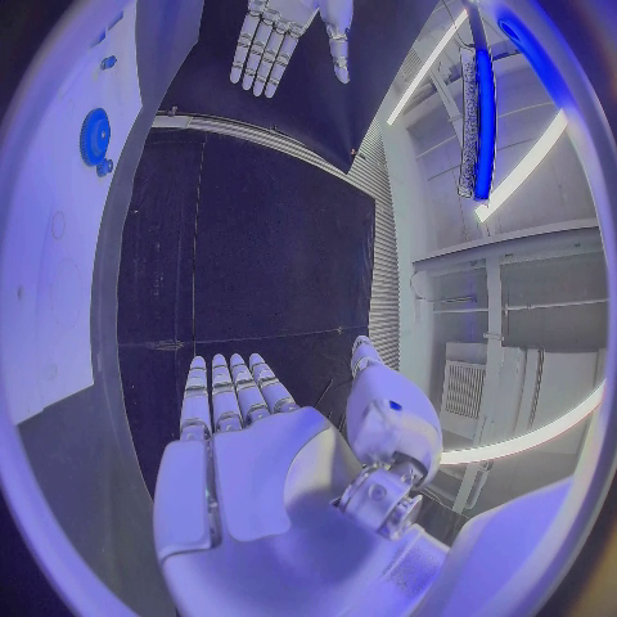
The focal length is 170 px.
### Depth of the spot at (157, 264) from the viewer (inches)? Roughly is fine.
23 inches.

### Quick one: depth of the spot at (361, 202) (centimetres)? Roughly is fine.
123 centimetres.

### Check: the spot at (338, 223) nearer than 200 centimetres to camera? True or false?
True.

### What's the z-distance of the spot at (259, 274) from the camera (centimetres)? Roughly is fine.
83 centimetres.

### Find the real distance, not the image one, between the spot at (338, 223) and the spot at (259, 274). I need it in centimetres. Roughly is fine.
61 centimetres.

